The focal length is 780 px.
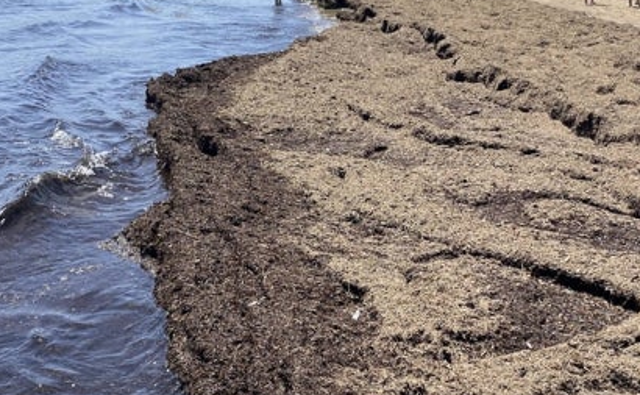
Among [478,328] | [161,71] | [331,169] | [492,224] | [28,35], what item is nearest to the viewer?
[478,328]

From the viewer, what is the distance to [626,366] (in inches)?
139

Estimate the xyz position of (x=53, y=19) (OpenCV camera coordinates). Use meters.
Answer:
(-7.51, -5.05, 22.68)

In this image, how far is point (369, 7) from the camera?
20071mm

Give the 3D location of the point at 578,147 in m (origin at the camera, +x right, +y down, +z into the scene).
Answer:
(2.29, -0.44, 6.80)

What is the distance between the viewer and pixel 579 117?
7.54 m

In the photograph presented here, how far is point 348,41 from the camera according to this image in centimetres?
1430

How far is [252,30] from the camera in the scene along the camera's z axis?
19.9 metres

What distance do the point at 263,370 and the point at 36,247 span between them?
3106 mm

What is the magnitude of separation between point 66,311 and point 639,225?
3.75 metres

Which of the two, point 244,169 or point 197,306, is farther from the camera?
point 244,169

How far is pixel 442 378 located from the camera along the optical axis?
3.54 metres

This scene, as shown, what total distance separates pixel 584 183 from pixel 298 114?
3.55 meters

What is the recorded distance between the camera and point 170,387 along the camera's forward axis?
4123 mm

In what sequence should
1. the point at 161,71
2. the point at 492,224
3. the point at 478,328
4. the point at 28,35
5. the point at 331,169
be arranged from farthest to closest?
the point at 28,35 > the point at 161,71 > the point at 331,169 > the point at 492,224 > the point at 478,328

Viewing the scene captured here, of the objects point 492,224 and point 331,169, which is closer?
point 492,224

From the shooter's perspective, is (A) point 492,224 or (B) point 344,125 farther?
(B) point 344,125

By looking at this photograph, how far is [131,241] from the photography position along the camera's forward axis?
6.07 metres

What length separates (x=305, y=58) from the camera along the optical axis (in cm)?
1223

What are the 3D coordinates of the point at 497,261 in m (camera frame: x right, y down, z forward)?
(1.07, 0.39, 4.69)

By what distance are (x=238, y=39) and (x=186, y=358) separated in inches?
577

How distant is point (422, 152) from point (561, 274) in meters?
2.61

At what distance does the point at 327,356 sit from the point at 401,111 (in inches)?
196
